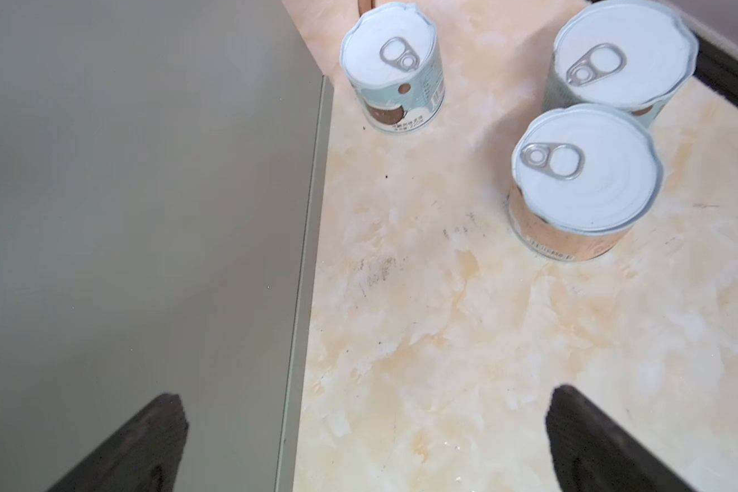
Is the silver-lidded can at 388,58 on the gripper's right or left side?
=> Right
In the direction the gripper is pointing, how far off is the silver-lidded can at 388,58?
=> 0.229 m
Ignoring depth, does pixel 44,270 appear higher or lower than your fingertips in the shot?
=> Higher
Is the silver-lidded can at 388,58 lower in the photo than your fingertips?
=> No
